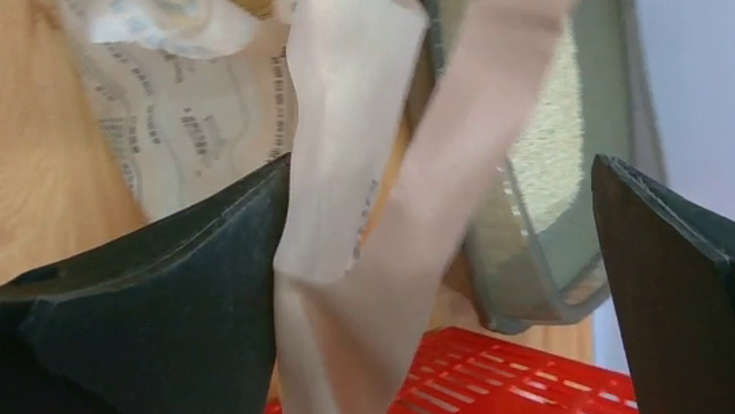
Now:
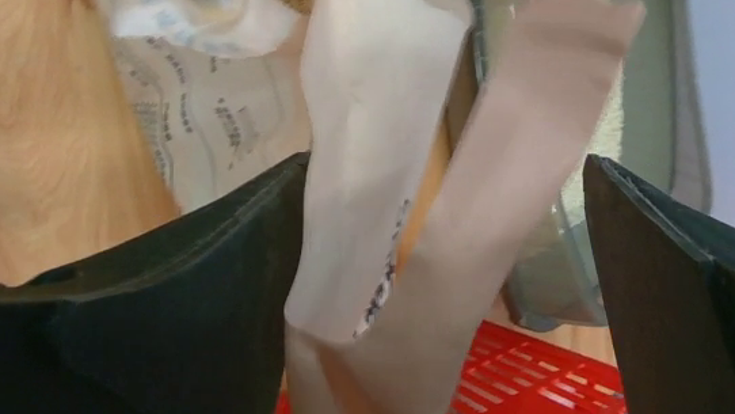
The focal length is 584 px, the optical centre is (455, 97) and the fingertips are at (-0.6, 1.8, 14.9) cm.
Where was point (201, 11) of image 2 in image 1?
[169, 17]
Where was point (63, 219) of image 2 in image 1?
[29, 237]
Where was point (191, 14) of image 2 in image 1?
[160, 20]
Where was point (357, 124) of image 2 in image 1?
[333, 104]
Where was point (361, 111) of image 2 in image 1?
[337, 93]
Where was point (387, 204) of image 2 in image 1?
[359, 180]
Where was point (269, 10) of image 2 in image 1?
[233, 17]
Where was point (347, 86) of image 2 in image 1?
[326, 69]
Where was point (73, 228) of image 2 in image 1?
[40, 246]
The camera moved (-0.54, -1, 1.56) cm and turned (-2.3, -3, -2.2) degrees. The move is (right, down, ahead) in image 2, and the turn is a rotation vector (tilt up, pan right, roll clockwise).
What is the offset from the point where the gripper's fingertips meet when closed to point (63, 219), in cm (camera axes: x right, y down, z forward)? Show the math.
Match in image 1: (29, 237)
Lens distortion: small
Corrected for the turn = (29, 237) rotated by (2.3, 3, 2.2) degrees = (73, 193)
Disparity in y = 193 - 219 = -26 px
Pixels from centre = 193 - 97 = 96 px
Depth = (focal length * move down - pixels from centre * move ahead) / disparity = (584 * (-1) - 96 * 1.56) / (-26) = (-584 - 149.76) / (-26) = -733.76 / (-26) = 28.2 cm
Right of the camera: about -19.2 cm
Down from the camera: about 6.0 cm
From the fingertips = (right, down, depth) - fingertips = (-19.2, 6.0, 28.2) - (-0.6, 1.8, 14.9) = (-18.6, 4.2, 13.3) cm
Between the fingers? no
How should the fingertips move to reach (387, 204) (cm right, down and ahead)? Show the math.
Match in image 1: (359, 180)
Lens distortion: small
Corrected for the turn = (359, 180) rotated by (2.3, 3, 2.2) degrees = (388, 153)
Disparity in y = 153 - 204 = -51 px
Pixels from centre = 153 - 97 = 56 px
Depth = (focal length * move down - pixels from centre * move ahead) / disparity = (584 * (-1) - 56 * 1.56) / (-51) = (-584 - 87.36) / (-51) = -671.36 / (-51) = 13.2 cm
Right of the camera = (x - centre x) * depth / focal length = (387 - 455) * 13.2 / 584 = -1.5 cm
Down from the camera = (y - centre y) * depth / focal length = (204 - 97) * 13.2 / 584 = 2.4 cm
From the fingertips = (right, down, depth) - fingertips = (-1.5, 2.4, 13.2) - (-0.6, 1.8, 14.9) = (-0.9, 0.6, -1.7) cm
Between the fingers? yes
